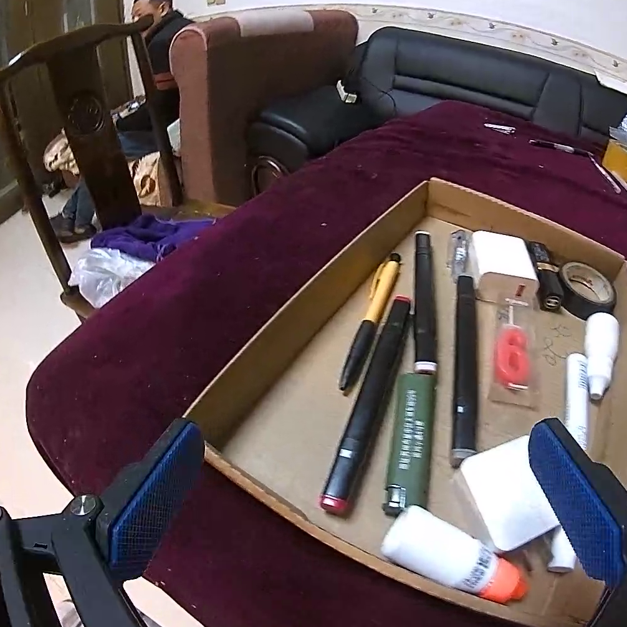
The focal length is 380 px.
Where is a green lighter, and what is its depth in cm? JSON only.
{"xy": [408, 475], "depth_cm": 17.1}
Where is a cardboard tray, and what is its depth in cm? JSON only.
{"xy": [273, 416], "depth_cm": 20.2}
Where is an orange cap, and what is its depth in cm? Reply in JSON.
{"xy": [508, 584], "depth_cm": 12.8}
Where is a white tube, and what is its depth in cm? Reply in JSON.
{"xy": [602, 326], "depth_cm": 23.5}
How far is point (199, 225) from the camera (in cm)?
79.5
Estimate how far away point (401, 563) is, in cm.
13.4
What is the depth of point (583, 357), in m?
0.227
